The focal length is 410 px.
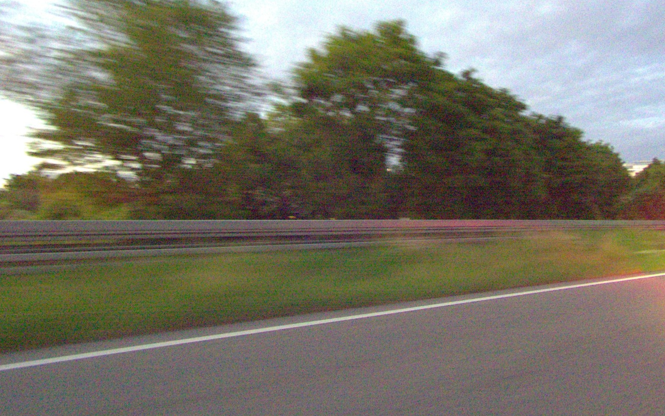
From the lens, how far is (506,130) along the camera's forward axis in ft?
89.1

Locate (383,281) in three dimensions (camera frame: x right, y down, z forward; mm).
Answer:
(925, 1276, 7435)

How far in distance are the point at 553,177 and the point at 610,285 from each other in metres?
26.8

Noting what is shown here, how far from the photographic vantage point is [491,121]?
27.7 meters

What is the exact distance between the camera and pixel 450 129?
26531mm

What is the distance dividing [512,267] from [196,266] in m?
6.30

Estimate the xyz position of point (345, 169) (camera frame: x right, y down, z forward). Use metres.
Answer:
(1.02, -2.83, 31.86)

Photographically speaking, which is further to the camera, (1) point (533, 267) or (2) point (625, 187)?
(2) point (625, 187)

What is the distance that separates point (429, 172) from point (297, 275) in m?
22.8

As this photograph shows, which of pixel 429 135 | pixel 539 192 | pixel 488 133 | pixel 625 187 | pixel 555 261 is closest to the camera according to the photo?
pixel 555 261

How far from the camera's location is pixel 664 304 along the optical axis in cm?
658

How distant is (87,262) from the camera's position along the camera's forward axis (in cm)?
670

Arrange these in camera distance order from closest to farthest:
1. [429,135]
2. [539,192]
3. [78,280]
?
[78,280]
[429,135]
[539,192]

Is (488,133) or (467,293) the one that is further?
(488,133)

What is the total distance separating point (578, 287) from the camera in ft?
26.5

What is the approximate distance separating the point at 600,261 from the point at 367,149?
1731cm

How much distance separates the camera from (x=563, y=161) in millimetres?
31980

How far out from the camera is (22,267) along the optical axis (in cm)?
624

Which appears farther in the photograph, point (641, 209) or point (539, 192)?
point (641, 209)

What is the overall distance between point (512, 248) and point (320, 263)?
18.4 ft

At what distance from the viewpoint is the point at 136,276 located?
6229 mm

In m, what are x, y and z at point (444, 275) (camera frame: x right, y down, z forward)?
(2.13, 1.22, 7.86)

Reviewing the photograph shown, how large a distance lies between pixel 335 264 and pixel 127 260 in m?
3.64
